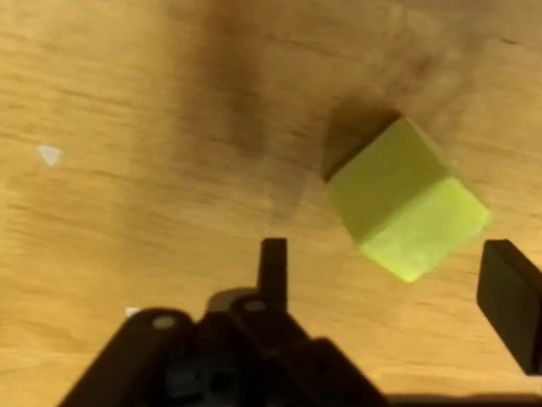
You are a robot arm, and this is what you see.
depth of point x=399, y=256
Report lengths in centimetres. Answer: That's 16.4 centimetres.
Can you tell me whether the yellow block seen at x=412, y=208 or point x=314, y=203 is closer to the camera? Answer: I'd say the yellow block seen at x=412, y=208.
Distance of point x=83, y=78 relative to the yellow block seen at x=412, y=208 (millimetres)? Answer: The distance is about 95 millimetres.
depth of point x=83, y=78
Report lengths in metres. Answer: It's 0.151 metres away.
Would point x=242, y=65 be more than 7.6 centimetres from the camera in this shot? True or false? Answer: true
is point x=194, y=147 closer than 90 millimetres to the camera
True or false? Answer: false
